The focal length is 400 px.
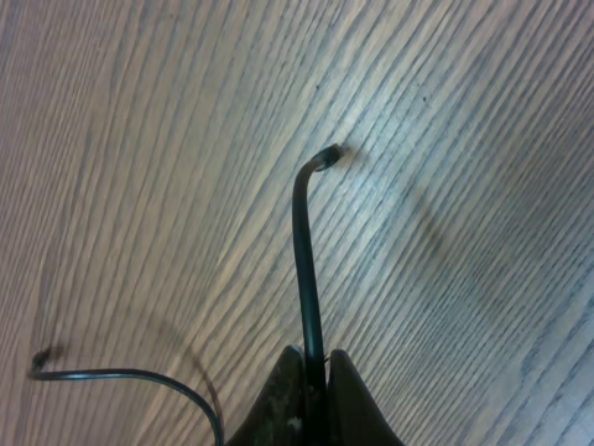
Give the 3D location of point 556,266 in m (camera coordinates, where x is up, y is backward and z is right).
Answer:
(-0.020, -0.175, 0.119)

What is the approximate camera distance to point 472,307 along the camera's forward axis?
0.19 metres

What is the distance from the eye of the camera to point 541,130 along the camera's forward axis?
0.17 meters

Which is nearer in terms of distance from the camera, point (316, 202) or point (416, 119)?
point (416, 119)

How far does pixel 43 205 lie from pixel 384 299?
0.24 metres

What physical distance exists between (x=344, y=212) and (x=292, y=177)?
3.4 cm

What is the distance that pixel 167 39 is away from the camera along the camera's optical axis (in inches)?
9.06

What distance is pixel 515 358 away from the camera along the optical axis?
0.19 m

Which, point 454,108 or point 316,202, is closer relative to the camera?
point 454,108

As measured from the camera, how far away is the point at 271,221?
0.23 metres

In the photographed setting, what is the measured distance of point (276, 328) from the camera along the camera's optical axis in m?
0.23

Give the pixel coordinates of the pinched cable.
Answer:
[306,262]

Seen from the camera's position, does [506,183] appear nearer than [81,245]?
Yes

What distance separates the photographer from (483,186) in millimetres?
182

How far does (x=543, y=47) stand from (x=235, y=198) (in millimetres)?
167

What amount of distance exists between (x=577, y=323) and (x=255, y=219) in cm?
16.9

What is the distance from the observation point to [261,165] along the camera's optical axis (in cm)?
22.1

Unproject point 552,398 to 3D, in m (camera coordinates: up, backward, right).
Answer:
(-0.085, -0.185, 0.124)

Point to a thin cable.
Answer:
(120, 374)
